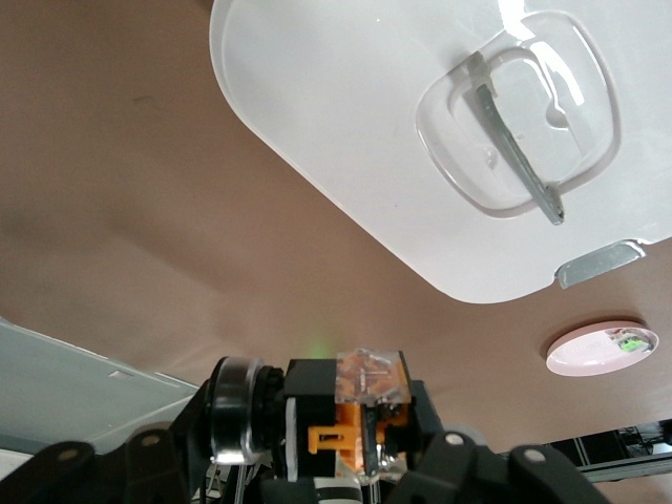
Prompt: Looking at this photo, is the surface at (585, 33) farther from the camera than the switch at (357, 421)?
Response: Yes

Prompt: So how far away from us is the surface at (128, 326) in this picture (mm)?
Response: Depth: 673 millimetres.

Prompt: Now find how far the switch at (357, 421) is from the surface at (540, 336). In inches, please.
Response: Around 27.3 inches, point to point.

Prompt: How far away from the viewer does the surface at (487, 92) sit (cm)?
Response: About 19.4 centimetres.

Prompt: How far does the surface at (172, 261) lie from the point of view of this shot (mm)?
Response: 551 millimetres from the camera.

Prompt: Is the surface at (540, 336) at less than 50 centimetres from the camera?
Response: No

